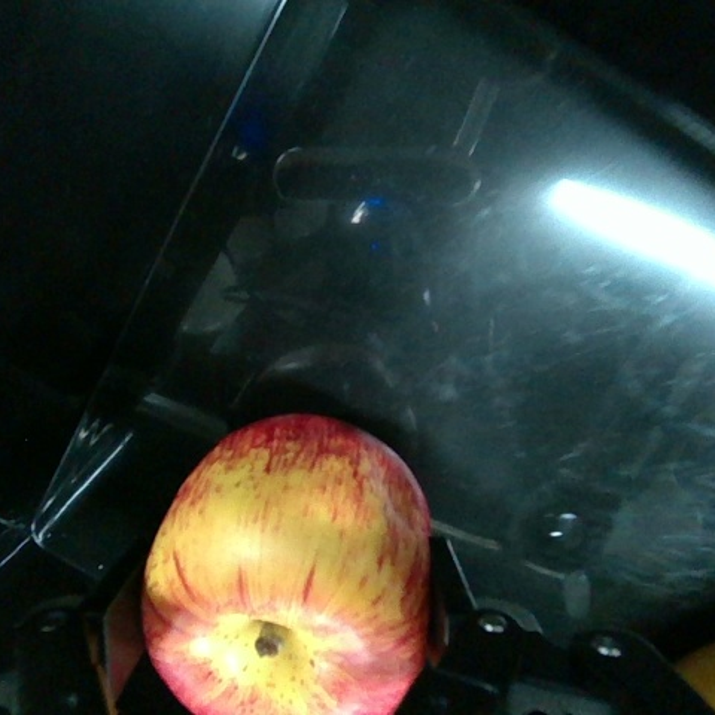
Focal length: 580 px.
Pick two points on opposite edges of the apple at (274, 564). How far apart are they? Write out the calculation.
Real size ≈ 6.6 cm
Opposite edges: (146, 564), (429, 564)
Apparent size = 429 − 146 = 283 px
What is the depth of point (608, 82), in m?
0.141
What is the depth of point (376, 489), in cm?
13.6
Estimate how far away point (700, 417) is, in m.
0.164
